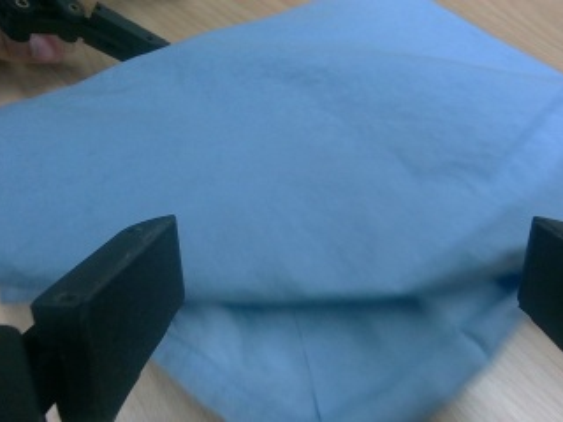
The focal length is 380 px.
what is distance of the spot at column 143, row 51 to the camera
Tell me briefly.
Somewhere near 21.2 cm.
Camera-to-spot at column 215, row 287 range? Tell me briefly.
That's 12.8 cm.
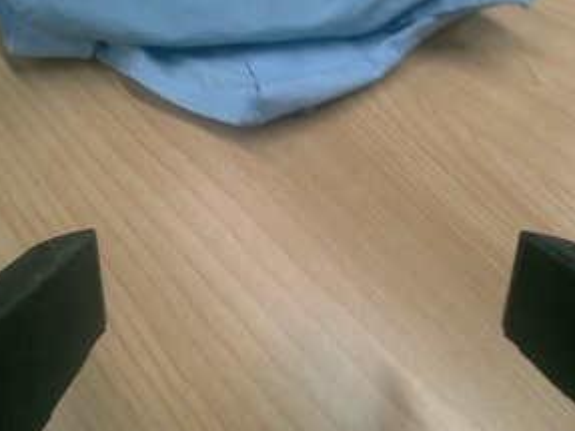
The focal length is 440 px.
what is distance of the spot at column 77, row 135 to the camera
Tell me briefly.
Somewhere near 19.5 cm.
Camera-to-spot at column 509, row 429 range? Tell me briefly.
That's 13.5 cm.
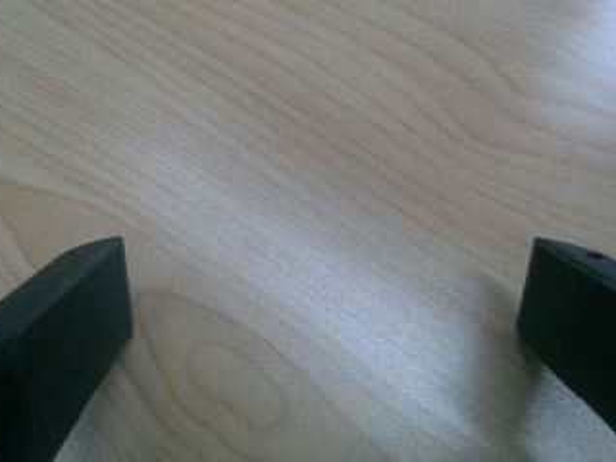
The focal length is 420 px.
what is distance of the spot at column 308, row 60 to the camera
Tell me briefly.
Somewhere near 13.9 cm.
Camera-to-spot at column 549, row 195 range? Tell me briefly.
That's 11.8 cm.
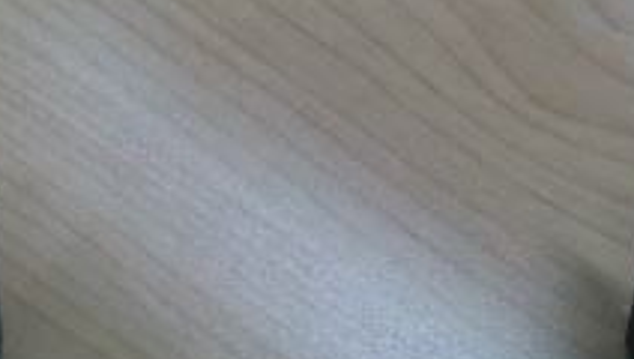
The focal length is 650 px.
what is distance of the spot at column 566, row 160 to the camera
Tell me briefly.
Somewhere near 11.5 cm.
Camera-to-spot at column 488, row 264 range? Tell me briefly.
That's 10.5 cm.
